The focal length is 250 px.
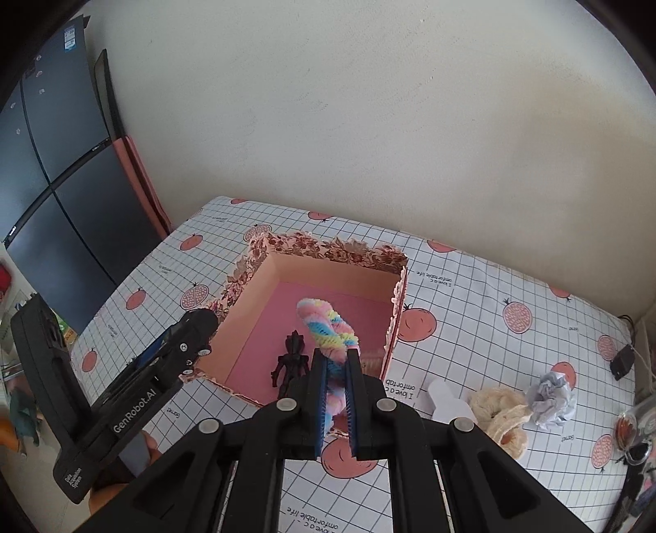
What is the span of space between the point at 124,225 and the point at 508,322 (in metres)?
1.725

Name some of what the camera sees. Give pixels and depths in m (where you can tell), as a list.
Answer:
- white card (445,400): 0.275 m
- box (328,258): 0.380 m
- dark refrigerator (53,172)
- pomegranate tablecloth (492,287): 0.401 m
- black plug (622,361)

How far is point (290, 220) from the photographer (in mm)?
599

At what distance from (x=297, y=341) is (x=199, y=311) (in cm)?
20.5

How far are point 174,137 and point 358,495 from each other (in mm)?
1215

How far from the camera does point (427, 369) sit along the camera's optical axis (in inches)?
12.89

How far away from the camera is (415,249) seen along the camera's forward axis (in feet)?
1.591

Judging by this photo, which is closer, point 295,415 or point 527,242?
point 295,415

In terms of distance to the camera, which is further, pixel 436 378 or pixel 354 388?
pixel 436 378

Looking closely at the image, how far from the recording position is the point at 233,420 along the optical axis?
12.01 inches

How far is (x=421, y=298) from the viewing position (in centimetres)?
40.6

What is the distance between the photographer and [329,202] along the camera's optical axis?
0.640 meters

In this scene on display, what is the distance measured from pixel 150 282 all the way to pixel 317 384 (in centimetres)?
63.3

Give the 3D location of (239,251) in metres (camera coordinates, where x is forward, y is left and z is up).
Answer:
(0.544, 0.209, 0.085)

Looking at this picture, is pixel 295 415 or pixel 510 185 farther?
pixel 510 185

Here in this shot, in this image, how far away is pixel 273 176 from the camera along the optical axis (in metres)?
0.667

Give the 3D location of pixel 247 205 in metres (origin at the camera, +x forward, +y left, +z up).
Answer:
(0.683, 0.247, 0.246)

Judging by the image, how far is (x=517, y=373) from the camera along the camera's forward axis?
0.294 metres
